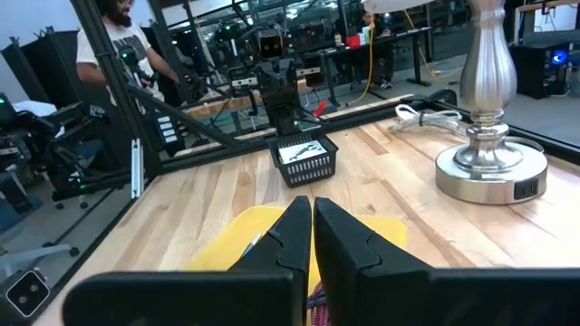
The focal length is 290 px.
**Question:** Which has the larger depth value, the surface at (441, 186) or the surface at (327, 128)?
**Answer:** surface at (327, 128)

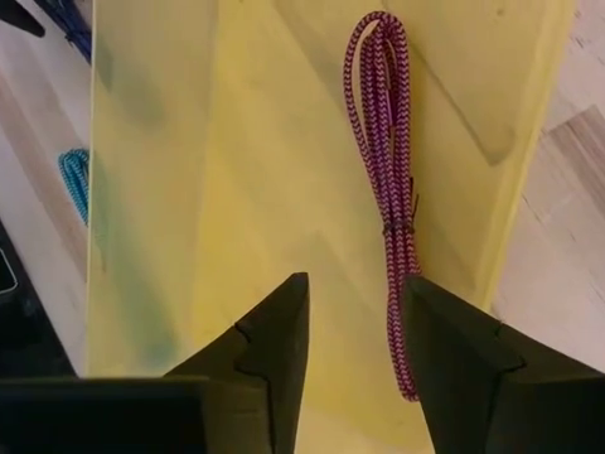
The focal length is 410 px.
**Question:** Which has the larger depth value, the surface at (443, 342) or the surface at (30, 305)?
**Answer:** surface at (30, 305)

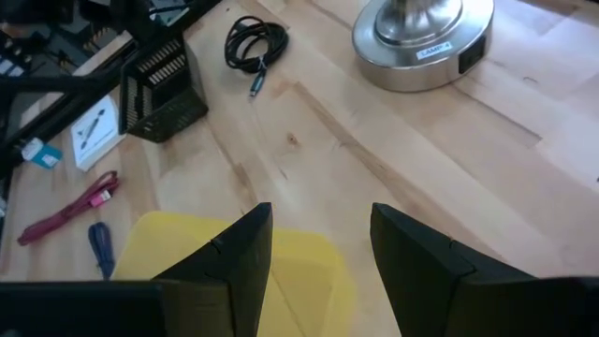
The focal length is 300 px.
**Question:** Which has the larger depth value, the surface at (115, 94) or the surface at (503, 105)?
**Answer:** surface at (115, 94)

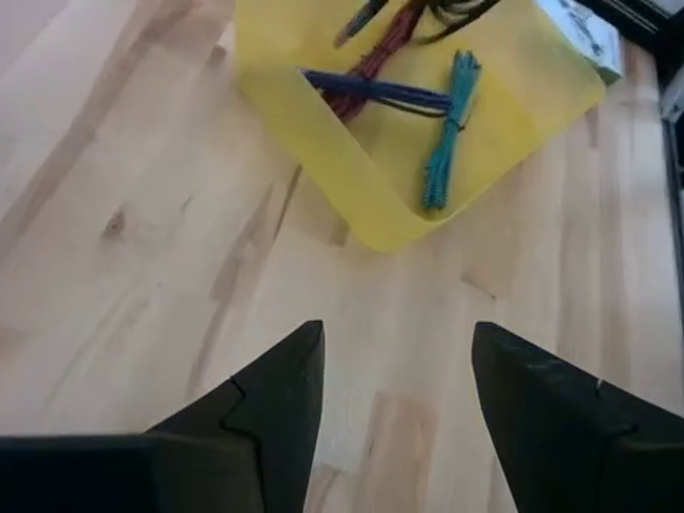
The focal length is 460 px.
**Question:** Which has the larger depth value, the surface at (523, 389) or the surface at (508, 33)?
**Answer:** surface at (508, 33)

